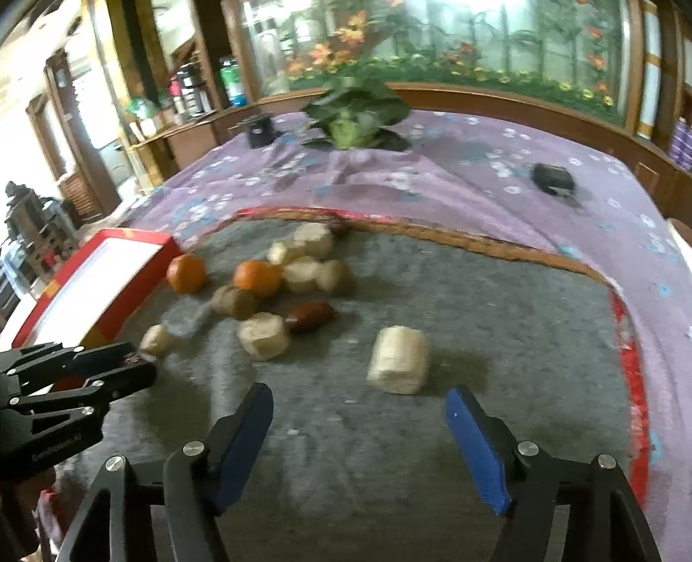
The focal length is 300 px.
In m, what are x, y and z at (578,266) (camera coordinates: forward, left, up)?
(0.184, -0.185, 0.017)

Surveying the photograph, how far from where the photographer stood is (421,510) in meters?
0.10

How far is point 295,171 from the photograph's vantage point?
1.261 ft

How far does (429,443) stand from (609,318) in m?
0.16

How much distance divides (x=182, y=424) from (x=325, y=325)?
0.377ft

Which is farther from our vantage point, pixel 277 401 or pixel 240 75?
pixel 240 75

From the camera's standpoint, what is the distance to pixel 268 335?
17.1 cm

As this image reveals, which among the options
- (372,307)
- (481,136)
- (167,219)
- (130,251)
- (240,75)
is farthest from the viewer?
(240,75)

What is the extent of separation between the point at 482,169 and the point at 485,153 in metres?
0.07

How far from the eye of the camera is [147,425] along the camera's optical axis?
0.15m

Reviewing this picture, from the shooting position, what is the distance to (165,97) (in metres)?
1.50

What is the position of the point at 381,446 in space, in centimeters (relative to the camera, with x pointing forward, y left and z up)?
(13.0, -1.8, -8.2)

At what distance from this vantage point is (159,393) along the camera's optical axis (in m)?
0.16

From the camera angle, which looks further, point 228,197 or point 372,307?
point 228,197

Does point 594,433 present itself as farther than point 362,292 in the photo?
No

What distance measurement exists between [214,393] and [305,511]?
0.09 meters

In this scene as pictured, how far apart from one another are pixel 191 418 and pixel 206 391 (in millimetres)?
21

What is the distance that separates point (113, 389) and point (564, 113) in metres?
1.44

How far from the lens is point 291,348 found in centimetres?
18.1

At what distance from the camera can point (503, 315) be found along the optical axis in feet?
0.57

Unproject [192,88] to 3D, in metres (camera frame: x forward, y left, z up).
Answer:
(1.370, 0.950, 1.225)

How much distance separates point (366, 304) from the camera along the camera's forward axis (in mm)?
197

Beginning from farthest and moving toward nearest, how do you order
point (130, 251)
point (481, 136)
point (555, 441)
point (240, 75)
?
point (240, 75)
point (481, 136)
point (130, 251)
point (555, 441)
